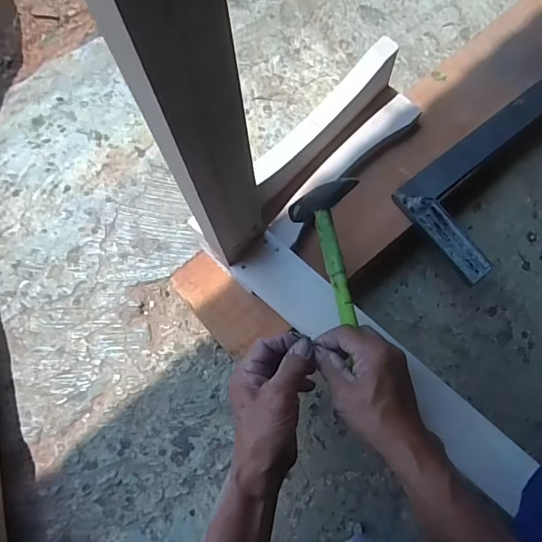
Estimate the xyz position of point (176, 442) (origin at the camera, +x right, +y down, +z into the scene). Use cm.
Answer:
(-11.5, 21.7, 56.4)

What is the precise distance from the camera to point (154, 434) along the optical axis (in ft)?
1.86

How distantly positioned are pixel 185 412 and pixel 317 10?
65.1 cm

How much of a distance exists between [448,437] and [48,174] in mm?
627

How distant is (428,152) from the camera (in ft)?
1.94

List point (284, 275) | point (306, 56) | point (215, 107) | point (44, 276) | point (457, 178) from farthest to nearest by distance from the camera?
point (306, 56) → point (44, 276) → point (457, 178) → point (284, 275) → point (215, 107)

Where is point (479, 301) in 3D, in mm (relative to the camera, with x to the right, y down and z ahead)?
(294, 45, 597)

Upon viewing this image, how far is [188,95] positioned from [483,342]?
1.642 ft

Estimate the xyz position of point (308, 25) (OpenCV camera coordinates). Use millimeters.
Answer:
(66, -387, 747)

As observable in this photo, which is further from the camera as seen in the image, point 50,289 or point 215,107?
point 50,289

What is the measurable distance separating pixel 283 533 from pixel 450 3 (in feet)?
2.76

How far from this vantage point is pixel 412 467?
1.127ft

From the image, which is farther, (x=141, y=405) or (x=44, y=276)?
(x=44, y=276)

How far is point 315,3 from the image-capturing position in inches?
29.79

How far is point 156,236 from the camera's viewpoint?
2.128 feet

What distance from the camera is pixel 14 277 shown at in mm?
637

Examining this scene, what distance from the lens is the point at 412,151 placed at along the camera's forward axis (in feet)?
1.95

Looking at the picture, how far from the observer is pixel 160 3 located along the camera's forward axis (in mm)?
218

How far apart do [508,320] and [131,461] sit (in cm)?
52.7

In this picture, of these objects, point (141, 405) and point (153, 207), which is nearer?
point (141, 405)

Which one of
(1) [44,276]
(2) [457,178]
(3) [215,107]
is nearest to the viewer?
(3) [215,107]

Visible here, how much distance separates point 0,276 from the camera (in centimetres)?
63.8

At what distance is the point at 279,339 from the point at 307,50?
51.0 centimetres
